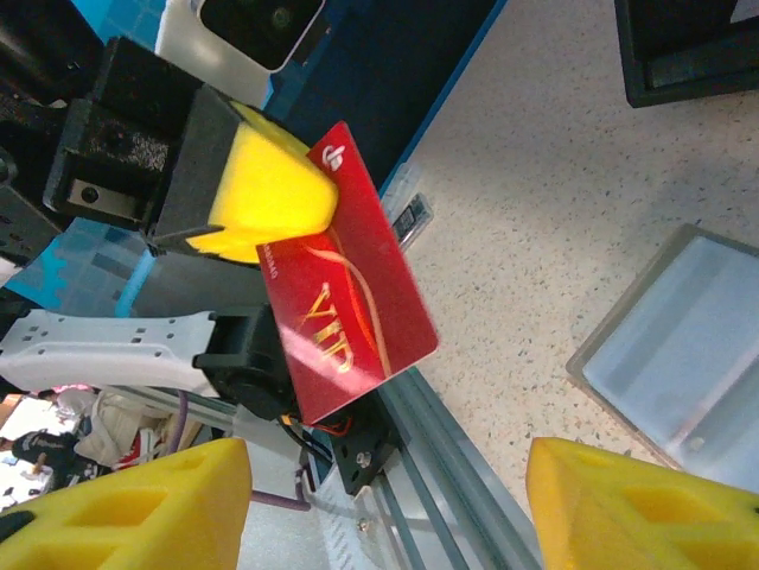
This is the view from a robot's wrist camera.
What two moves in the plane perpendicular to the gripper's axis would put the TCP in line with the red credit card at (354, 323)? (in cm) Round it.
Answer: left by 1 cm / up by 0 cm
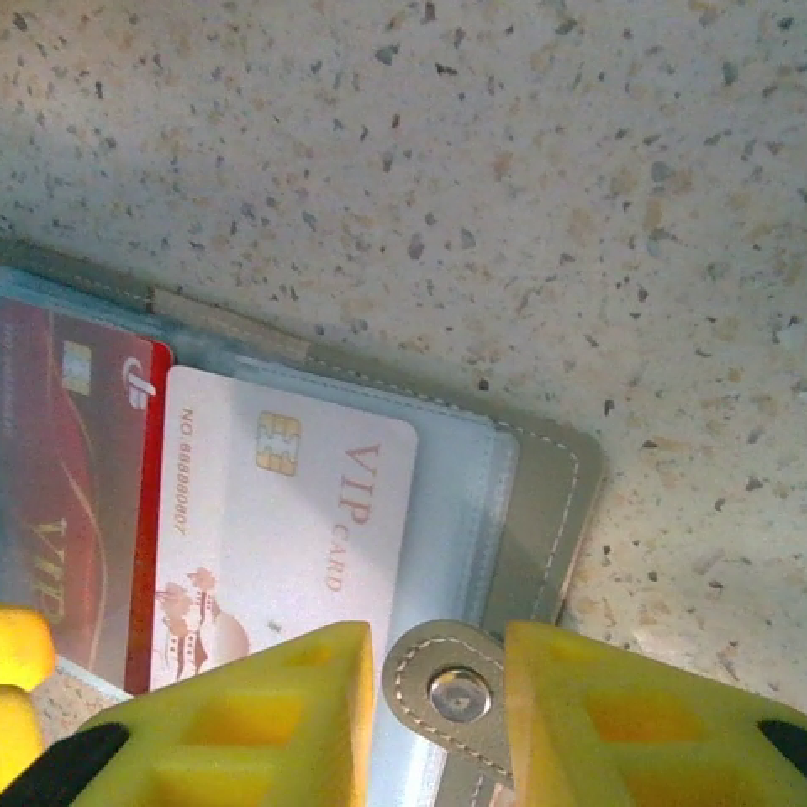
What two moves in the plane perpendicular to the gripper's axis would put the TCP in line with the red credit card at (79, 382)?
(A) left by 8 cm / up by 1 cm
(B) right by 8 cm / up by 1 cm
Answer: A
